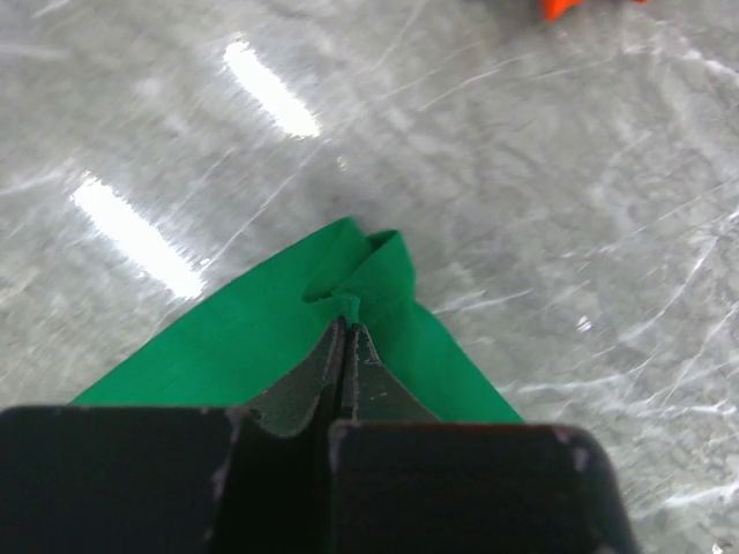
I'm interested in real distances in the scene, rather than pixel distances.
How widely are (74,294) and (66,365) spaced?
0.030m

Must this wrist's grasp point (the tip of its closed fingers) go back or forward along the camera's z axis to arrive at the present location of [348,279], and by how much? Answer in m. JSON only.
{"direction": "forward", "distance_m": 0.037}

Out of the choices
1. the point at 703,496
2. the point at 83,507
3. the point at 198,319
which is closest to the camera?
the point at 83,507

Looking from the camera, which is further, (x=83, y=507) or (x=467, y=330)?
(x=467, y=330)

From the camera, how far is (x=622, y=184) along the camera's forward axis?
7.68 inches

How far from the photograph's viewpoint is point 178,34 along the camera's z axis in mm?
157

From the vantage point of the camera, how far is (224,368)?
0.186 metres

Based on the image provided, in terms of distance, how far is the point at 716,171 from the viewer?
201 mm

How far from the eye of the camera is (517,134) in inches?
7.20

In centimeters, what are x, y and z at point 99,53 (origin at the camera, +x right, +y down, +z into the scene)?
(-9.3, -7.8, 15.5)

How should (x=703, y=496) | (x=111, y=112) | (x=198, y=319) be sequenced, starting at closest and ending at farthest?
(x=111, y=112) → (x=198, y=319) → (x=703, y=496)

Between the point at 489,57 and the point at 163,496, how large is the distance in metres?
0.186

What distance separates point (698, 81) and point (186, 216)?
0.218 m

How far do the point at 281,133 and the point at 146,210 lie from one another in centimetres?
5.9

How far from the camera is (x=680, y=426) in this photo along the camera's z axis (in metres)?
0.232

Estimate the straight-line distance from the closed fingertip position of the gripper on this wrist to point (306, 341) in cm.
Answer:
4.6

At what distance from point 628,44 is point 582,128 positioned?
37mm

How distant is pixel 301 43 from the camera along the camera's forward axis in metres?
0.163

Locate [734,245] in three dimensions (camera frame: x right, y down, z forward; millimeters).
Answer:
(174, -16, 211)

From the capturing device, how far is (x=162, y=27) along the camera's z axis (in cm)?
15.6

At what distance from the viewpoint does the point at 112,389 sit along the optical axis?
0.182m

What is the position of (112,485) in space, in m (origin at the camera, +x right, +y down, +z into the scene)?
(-0.017, 0.014, 0.030)

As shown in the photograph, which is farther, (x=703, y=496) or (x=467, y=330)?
(x=703, y=496)

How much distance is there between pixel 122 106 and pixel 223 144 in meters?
0.036

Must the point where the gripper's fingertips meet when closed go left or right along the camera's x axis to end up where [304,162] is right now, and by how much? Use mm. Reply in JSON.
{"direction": "left", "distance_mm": 18}

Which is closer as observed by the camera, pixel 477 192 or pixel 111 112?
pixel 111 112

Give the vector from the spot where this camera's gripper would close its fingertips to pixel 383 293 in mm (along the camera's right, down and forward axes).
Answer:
(13, -12, 40)
